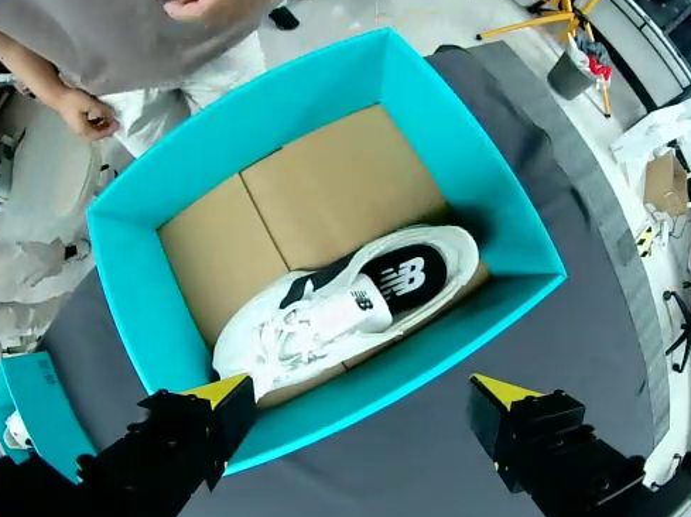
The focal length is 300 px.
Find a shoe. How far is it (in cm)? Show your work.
Pixel: (314, 319)
Endpoints: (326, 267), (366, 351)
Span in the image = sqrt((366 - 326)^2 + (351 - 267)^2) = 93 px
Real span: about 8.5 cm
Depth = focal length * real span / span in the image = 300 * 8.5 / 93 = 27.4 cm
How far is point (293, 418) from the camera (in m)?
0.258
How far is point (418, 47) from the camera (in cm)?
122.4
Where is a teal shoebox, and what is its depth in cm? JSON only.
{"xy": [361, 72], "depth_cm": 28.0}
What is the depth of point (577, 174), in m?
0.374
